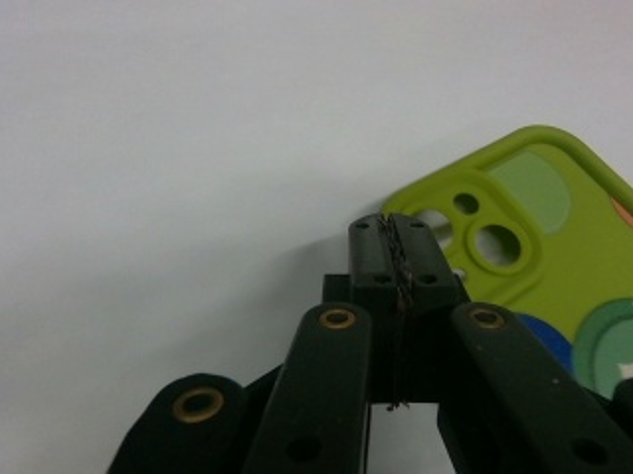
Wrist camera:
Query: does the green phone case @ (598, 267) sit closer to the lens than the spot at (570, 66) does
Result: Yep.
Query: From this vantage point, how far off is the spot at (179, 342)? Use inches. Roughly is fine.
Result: Roughly 4 inches.
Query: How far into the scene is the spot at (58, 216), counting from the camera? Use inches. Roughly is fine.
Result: Roughly 5 inches.
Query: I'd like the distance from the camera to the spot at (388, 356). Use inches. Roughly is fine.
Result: Roughly 3 inches.
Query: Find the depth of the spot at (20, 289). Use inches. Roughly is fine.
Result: Roughly 4 inches.
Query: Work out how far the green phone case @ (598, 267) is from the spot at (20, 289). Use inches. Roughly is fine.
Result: Roughly 6 inches.
